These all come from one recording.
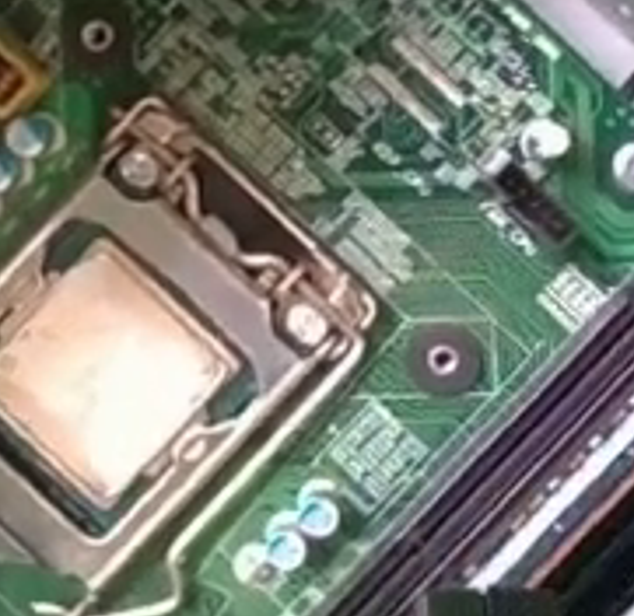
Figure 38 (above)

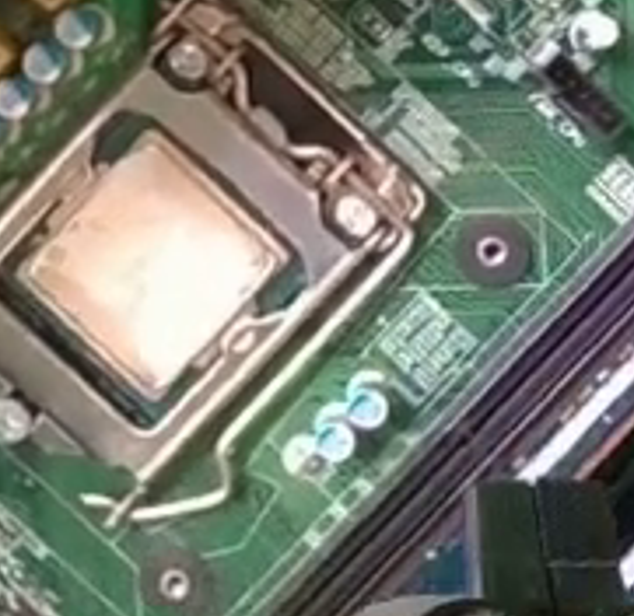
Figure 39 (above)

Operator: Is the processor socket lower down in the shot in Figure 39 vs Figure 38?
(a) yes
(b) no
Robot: (b)
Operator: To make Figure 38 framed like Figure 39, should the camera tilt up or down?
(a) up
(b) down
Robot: (b)
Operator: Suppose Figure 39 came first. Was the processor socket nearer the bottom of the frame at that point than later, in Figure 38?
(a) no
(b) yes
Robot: (a)
